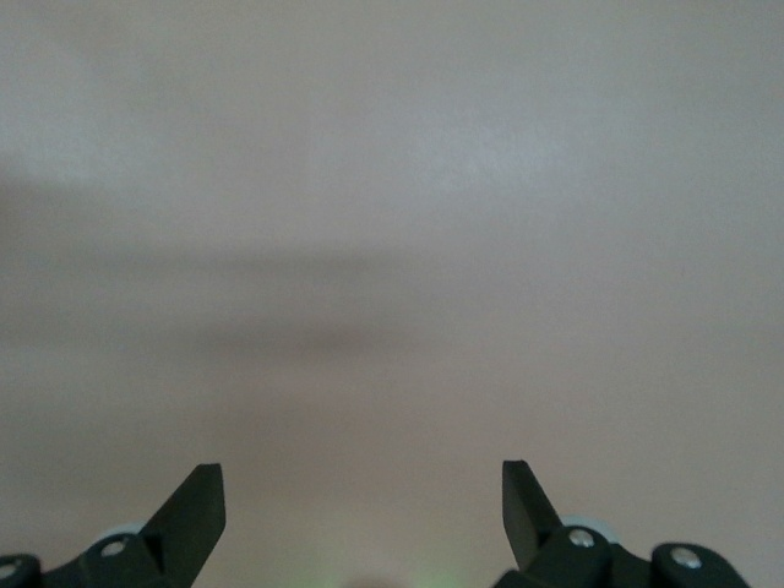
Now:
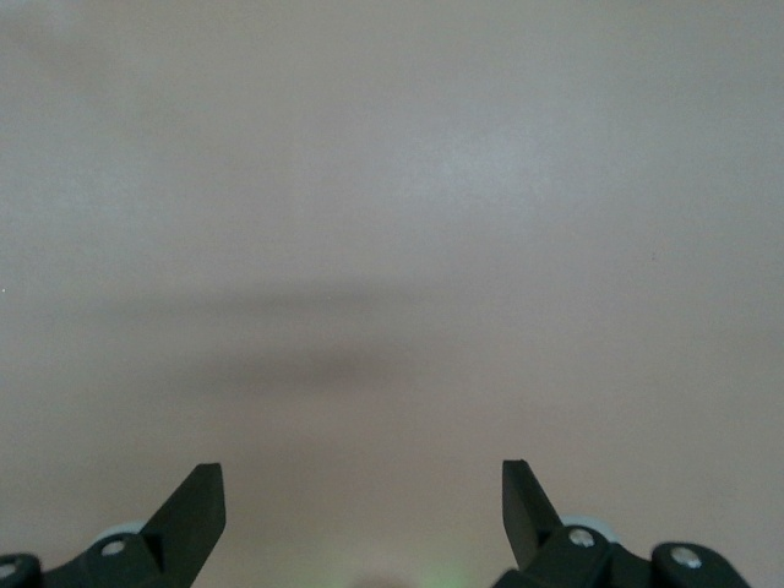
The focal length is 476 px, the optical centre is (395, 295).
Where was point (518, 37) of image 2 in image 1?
[560, 27]
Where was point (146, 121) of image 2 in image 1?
[154, 95]
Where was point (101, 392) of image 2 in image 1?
[97, 376]
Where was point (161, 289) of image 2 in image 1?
[163, 274]
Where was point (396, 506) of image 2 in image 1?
[395, 509]
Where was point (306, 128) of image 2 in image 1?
[325, 112]
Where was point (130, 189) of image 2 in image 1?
[134, 166]
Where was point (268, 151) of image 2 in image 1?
[283, 135]
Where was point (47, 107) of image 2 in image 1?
[48, 72]
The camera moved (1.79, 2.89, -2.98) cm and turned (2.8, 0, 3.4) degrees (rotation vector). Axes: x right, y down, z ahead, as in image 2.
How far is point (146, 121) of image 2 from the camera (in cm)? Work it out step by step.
Match in image 1: (154, 95)
Lens distortion: small
With the camera's turn undone = (154, 95) rotated by (-2.8, 0, -3.4) degrees = (148, 136)
Shift in y = 136 − 121 = 15 px
Pixels from centre = 136 − 295 = -159 px
Depth = (focal length × move down − pixels from centre × move ahead) ÷ shift = (476 × 2.89 − (-159) × (-2.98)) ÷ 15 = (1375.64 − 473.82) ÷ 15 = 901.82 ÷ 15 = 60.1 cm
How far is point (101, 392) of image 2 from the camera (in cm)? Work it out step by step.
Match in image 1: (97, 376)
Lens distortion: small
With the camera's turn undone = (97, 376) rotated by (-2.8, 0, -3.4) degrees = (100, 418)
Shift in y = 418 − 392 = 26 px
Pixels from centre = 418 − 295 = 123 px
Depth = (focal length × move down − pixels from centre × move ahead) ÷ shift = (476 × 2.89 − 123 × (-2.98)) ÷ 26 = (1375.64 − (-366.54)) ÷ 26 = 1742.18 ÷ 26 = 67.0 cm
